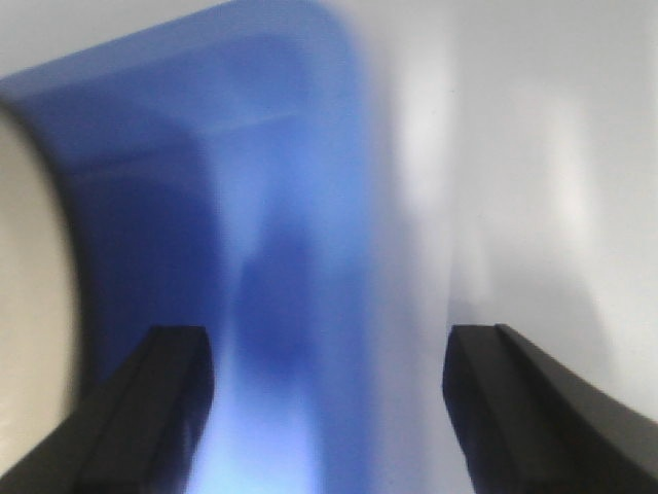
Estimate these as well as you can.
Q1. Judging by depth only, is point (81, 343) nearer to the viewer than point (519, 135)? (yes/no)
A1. yes

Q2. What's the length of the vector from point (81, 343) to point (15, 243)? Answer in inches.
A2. approximately 1.3 in

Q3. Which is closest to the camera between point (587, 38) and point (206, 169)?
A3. point (587, 38)

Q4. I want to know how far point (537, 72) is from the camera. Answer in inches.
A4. approximately 5.8 in

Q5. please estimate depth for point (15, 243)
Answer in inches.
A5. approximately 5.2 in

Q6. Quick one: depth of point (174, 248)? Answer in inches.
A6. approximately 7.0 in

